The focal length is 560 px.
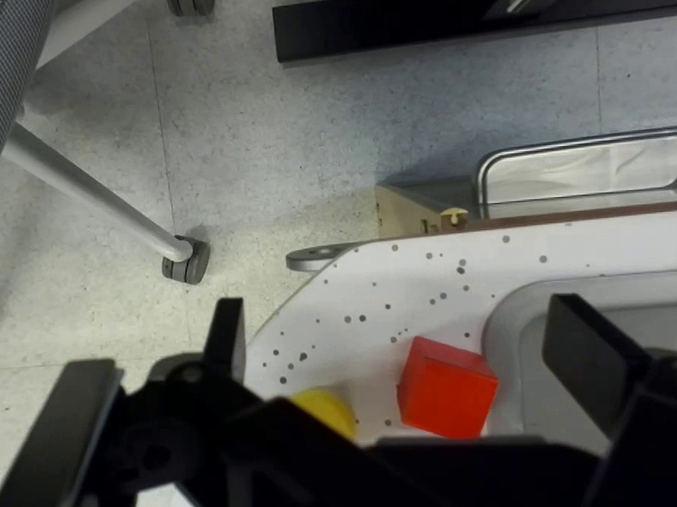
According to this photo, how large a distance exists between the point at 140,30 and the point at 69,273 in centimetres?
38.8

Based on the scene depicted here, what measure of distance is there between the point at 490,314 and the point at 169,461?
0.171 m

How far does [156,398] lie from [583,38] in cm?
80.9

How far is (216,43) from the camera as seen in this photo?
78.6 centimetres

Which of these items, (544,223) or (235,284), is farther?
(235,284)

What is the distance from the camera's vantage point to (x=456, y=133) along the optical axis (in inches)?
30.87

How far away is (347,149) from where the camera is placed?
0.796 metres

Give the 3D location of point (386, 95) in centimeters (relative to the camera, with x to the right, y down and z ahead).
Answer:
(6.6, -22.1, 78.3)

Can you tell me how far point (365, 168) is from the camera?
0.798 metres

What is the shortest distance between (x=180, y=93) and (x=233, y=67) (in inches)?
3.46

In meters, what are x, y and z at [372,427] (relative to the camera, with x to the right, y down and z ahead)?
(0.015, 0.081, 0.259)

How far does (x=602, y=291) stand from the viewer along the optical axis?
0.809 ft

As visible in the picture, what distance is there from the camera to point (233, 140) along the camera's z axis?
805 millimetres

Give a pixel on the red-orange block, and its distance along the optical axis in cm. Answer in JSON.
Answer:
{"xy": [447, 393], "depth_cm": 20.5}

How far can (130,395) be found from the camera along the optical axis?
0.111 m

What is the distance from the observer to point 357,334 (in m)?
0.254

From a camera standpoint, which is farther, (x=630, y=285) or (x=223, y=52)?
(x=223, y=52)

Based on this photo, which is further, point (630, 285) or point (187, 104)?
point (187, 104)
